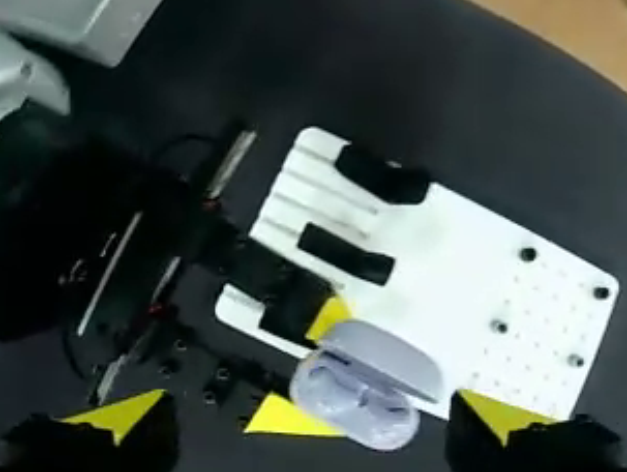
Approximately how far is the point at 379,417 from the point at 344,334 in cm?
3.4

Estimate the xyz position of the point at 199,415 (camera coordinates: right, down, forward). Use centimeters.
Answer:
(-8.8, 13.6, 30.8)

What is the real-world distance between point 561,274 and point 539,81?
0.563 feet

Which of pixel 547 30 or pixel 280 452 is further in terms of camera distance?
pixel 547 30

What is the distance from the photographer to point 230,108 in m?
0.34

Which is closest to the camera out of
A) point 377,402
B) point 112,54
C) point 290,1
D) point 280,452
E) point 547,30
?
point 377,402

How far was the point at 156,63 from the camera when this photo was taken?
1.136 feet

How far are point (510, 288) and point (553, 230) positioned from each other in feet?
0.21

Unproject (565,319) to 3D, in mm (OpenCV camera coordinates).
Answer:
(202, 67, 306)

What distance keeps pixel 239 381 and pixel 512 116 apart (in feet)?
1.00

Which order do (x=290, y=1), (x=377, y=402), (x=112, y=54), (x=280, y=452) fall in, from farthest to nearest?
(x=290, y=1), (x=112, y=54), (x=280, y=452), (x=377, y=402)

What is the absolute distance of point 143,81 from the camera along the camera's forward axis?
1.129ft

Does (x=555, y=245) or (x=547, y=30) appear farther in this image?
(x=547, y=30)

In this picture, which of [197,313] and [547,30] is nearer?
[197,313]

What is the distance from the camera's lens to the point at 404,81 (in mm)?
339

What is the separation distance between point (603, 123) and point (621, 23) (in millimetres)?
1352

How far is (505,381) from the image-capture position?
301mm

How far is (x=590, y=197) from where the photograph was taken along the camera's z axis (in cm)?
32.3

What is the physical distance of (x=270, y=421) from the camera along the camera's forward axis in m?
0.16

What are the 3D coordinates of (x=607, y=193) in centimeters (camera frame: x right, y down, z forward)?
(25.9, -3.9, 32.4)

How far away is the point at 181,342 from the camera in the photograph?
162 mm

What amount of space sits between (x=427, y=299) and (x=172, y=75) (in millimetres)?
276

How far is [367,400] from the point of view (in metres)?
0.15
